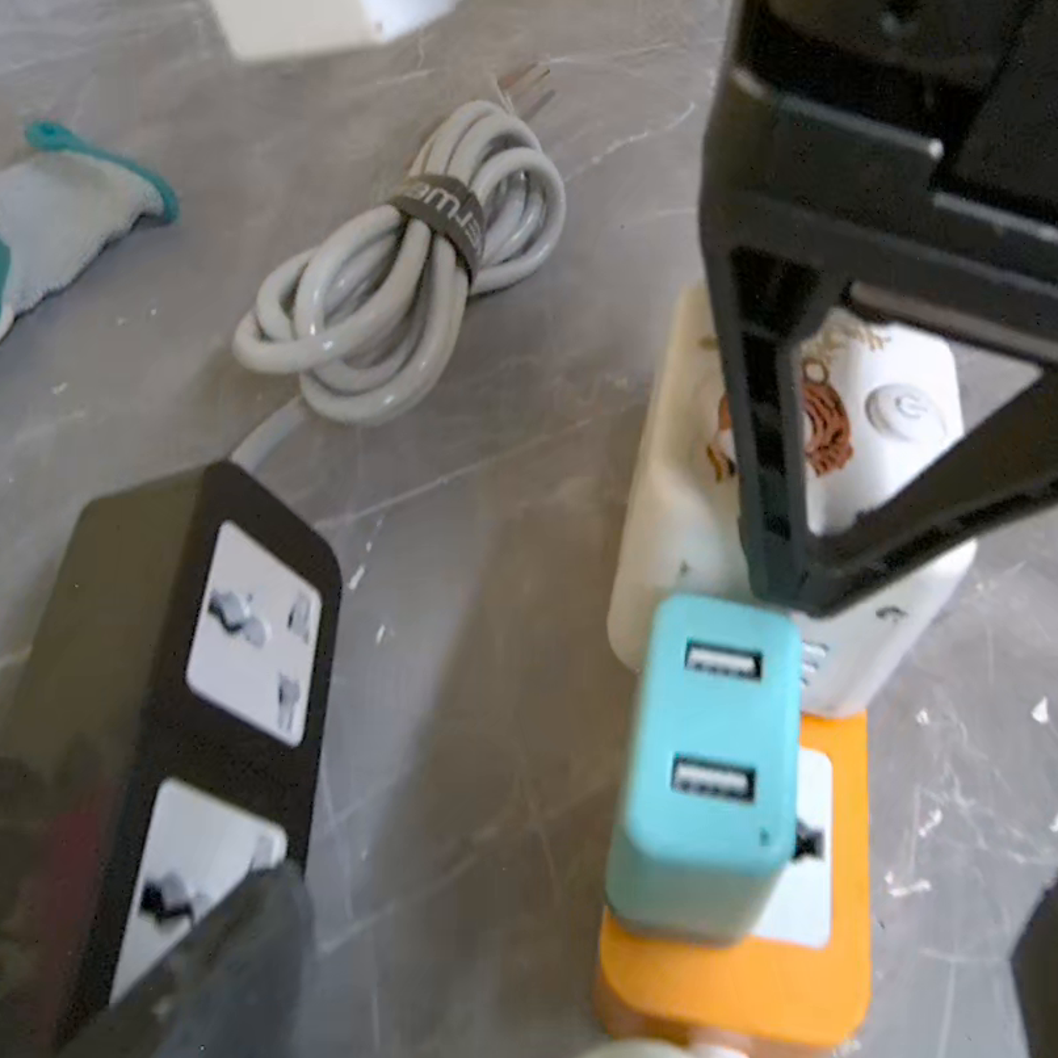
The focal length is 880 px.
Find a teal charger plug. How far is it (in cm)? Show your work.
Location: (701, 848)
Endpoints: (630, 757), (794, 785)
Span in pixels = √((794 - 630)² + (785 - 757)²) = 166 px
True span ≈ 2.5 cm
Distance = focal length · true span / span in pixels = 880 · 2.5 / 166 = 13.3 cm
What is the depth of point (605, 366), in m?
0.285
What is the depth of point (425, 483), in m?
0.251
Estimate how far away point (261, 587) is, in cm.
18.6
